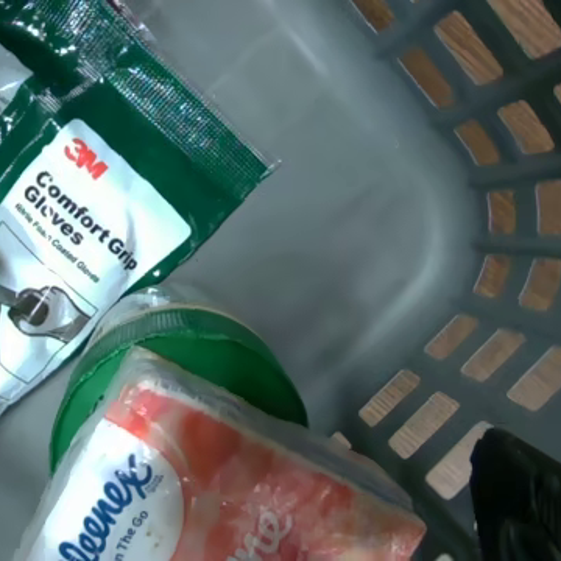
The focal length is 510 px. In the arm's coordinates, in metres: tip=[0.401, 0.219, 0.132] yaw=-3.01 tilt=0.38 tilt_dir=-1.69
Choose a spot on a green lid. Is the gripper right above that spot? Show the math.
Green lid: at (194, 335)
Going straight down, the gripper lands at: (215, 457)
Offset right in the image ≈ -0.003 m
Offset up in the image ≈ 0.019 m
Image right, in the arm's axes = (cos(yaw), sin(yaw)) = (cos(-3.01), sin(-3.01)) = (-0.991, -0.131)
Image up, in the arm's axes = (-sin(yaw), cos(yaw)) = (0.131, -0.991)
Move = offset right * image right + offset up * image up = -0.003 * (-0.991, -0.131) + 0.019 * (0.131, -0.991) = (0.005, -0.018) m
Target = tip + move = (0.401, 0.219) + (0.005, -0.018) = (0.406, 0.201) m
Distance to move = sqrt(0.005^2 + (-0.018)^2) = 0.019 m
Lined up (within 0.02 m)? 0.019 < 0.02, so yes
